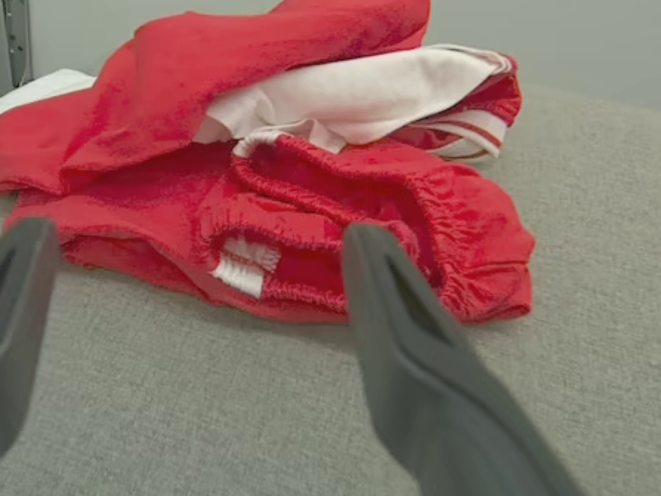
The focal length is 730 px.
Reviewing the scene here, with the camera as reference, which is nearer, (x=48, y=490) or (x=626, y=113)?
(x=48, y=490)

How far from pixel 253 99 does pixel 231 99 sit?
0.42 inches

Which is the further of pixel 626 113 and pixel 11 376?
pixel 626 113

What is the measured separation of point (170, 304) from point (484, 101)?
0.203 metres

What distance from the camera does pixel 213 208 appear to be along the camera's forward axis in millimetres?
272

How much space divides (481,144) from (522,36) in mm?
543

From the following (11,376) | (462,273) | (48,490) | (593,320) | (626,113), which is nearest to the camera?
(11,376)

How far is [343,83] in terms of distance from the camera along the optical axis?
1.110ft

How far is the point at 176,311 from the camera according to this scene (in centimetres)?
28.6

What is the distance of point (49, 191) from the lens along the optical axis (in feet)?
0.999

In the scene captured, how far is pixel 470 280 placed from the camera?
290 mm

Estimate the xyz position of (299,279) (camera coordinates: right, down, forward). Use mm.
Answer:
(-12, 12, 278)

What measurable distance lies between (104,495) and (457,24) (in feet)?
2.544

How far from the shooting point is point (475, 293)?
29.1 cm

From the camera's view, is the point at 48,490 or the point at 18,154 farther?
the point at 18,154

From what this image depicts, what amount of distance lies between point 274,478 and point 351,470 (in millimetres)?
26

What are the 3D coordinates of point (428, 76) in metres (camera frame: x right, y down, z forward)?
(0.045, -0.082, 0.353)

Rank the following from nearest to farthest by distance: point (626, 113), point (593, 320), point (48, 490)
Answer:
point (48, 490) → point (593, 320) → point (626, 113)

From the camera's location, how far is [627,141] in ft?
1.541

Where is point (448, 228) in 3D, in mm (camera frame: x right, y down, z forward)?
(43, -8, 287)

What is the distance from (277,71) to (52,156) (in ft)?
0.354

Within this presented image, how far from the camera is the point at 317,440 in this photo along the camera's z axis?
0.839 feet

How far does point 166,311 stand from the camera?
0.934ft
